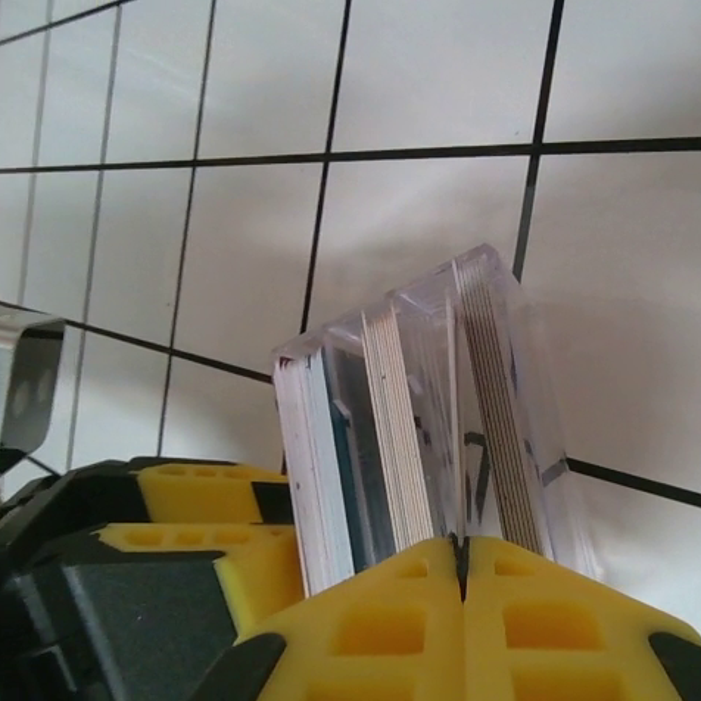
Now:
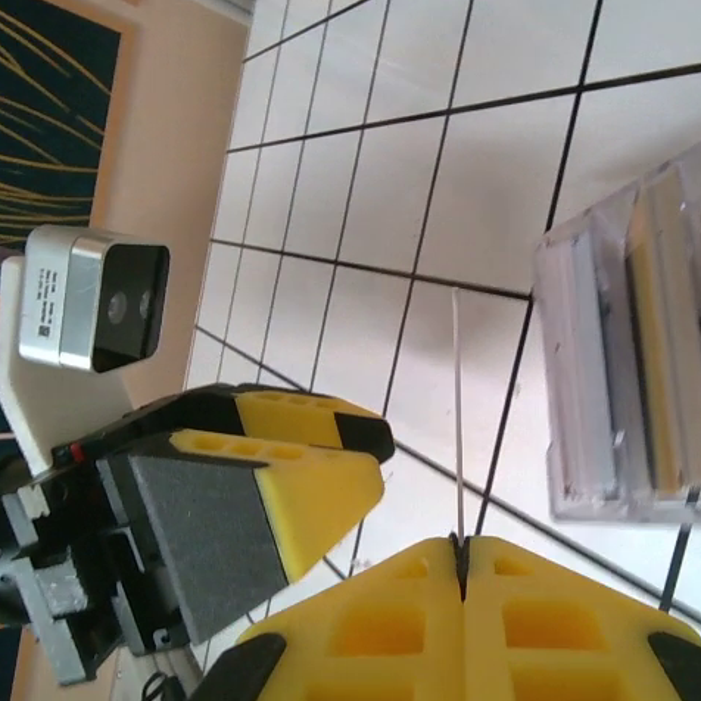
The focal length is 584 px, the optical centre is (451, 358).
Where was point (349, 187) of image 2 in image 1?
[93, 238]
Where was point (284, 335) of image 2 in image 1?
hidden
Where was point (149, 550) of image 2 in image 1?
moved
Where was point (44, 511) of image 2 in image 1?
out of view
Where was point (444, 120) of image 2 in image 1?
[190, 172]
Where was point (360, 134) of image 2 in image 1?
[98, 176]
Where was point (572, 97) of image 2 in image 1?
[320, 166]
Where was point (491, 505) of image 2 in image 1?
hidden
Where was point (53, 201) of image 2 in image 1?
out of view
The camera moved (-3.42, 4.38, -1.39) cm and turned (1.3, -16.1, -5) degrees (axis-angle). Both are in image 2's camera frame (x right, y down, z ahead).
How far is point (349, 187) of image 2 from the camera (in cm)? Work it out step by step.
Same point in image 1: (93, 238)
Lens distortion: small
Without the rotation = (93, 238) rotated by (-1.3, 16.1, 5) degrees = (300, 244)
Parallax in y = 244 - 187 = 57 px
Pixels from centre = 244 - 358 = -114 px
Depth = (focal length · move down - pixels from centre · move ahead) / parallax = (584 · 4.38 - (-114) · (-1.39)) / 57 = (2557.92 - 158.46) / 57 = 2399.46 / 57 = 42.1 cm
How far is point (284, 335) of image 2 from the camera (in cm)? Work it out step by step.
Same point in image 1: hidden, so can't triangulate
Depth by eye ≈ 48.3 cm
